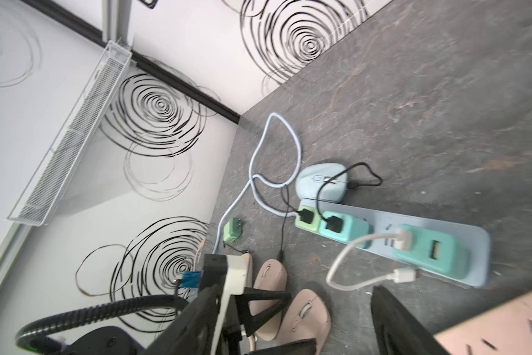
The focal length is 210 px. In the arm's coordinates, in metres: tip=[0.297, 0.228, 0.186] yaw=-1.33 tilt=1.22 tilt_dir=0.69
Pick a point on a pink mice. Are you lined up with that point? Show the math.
Pink mice: at (294, 315)
Where the gripper would land if it went straight down: (443, 308)
Offset right in the image ≈ -0.164 m
Offset up in the image ≈ -0.007 m
Image right, in the arm's axes = (cos(yaw), sin(yaw)) = (cos(-1.33), sin(-1.33)) = (0.238, -0.971)
Image up, in the arm's axes = (-sin(yaw), cos(yaw)) = (0.971, 0.238)
Move = offset right × image right + offset up × image up = -0.164 × (0.238, -0.971) + (-0.007) × (0.971, 0.238) = (-0.046, 0.158) m
Goal = tip + move = (0.297, 0.228) + (-0.046, 0.158) = (0.251, 0.386) m
Distance to move = √((-0.046)² + 0.158²) = 0.165 m
Lined up (within 0.02 m)? 0.165 ≥ 0.02, so no
